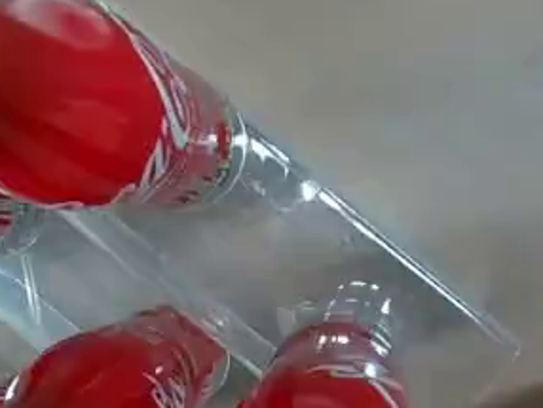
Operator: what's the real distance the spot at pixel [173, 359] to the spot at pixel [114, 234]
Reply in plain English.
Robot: Roughly 19.1 cm in a straight line.
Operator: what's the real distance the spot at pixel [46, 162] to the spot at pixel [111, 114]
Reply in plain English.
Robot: I get 1.9 cm.
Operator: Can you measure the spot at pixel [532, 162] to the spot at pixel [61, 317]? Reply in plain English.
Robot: Close to 29.8 cm.
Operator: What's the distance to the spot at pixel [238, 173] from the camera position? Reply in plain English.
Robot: Depth: 29.8 cm.
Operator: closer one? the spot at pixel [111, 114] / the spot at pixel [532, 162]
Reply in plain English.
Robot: Going with the spot at pixel [111, 114].
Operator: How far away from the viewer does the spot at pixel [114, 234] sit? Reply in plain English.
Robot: I'd say 45.8 cm.
